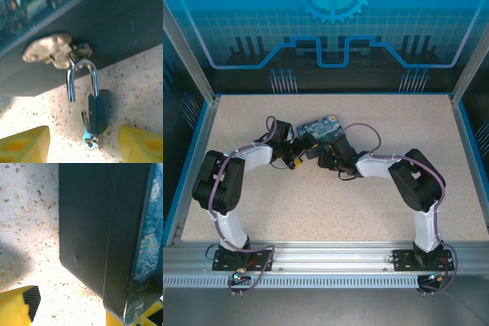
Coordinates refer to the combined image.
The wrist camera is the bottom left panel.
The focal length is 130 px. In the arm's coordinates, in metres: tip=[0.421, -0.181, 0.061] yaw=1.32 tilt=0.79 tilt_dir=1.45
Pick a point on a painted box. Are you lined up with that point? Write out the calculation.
Painted box: pixel (94, 231)
Where the gripper would land if it went straight down: (67, 266)
Error right in the picture ~ -0.007 m, after correcting for the viewing angle (in raw pixels, the point is right of the landing spot)
Error up in the picture ~ 0.047 m
Picture right, in the arm's axes = (cos(yaw), sin(yaw)) = (cos(1.32), sin(1.32)) = (0.248, 0.969)
Picture up, in the arm's axes = (-sin(yaw), cos(yaw)) = (-0.969, 0.248)
Move = error right * picture right + error up * picture up = -0.007 * (0.248, 0.969) + 0.047 * (-0.969, 0.248) = (-0.047, 0.005) m
New position = tip + move = (0.421, -0.181) + (-0.047, 0.005) = (0.374, -0.176) m
Distance to move = sqrt((-0.047)**2 + 0.005**2) = 0.047 m
Lined up (within 0.02 m)? 0.047 >= 0.02, so no
